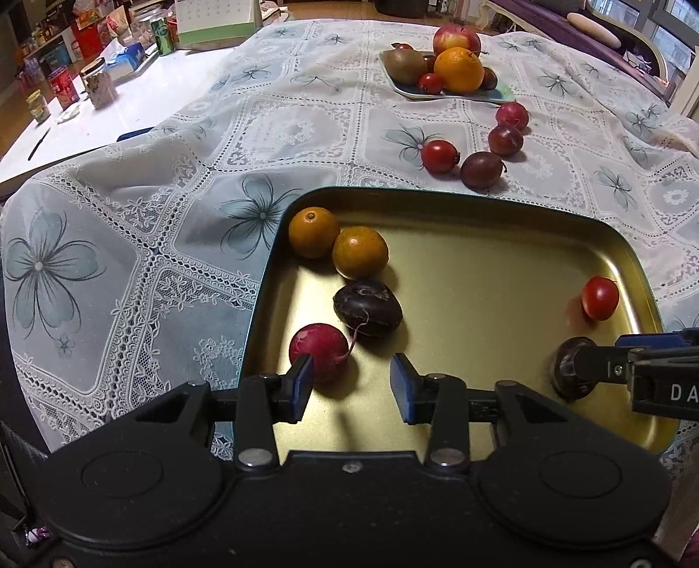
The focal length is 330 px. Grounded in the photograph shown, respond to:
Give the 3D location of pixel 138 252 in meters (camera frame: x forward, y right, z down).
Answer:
(0.183, -0.143, -0.021)

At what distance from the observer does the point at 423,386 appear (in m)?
0.108

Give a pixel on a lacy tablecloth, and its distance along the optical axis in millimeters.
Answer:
(130,261), 173 millimeters

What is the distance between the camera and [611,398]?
18.7 centimetres

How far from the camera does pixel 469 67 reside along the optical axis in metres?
0.339

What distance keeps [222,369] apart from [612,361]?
0.734 ft

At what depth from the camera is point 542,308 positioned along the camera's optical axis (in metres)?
0.230

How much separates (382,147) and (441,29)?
298 mm

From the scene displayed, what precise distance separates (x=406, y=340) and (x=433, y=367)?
0.086 ft

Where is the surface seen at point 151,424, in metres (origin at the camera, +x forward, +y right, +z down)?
(0.063, -0.049, 0.034)

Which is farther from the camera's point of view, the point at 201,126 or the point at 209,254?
the point at 201,126

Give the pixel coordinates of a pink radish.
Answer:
[316, 349]

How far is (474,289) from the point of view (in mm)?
239

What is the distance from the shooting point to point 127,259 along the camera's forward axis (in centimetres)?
17.1

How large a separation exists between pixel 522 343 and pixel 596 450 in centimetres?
18.0

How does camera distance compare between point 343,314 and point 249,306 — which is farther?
point 249,306

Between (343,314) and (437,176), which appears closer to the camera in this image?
(343,314)

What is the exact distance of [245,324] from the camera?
21.6cm

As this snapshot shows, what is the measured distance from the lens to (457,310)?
0.758 ft
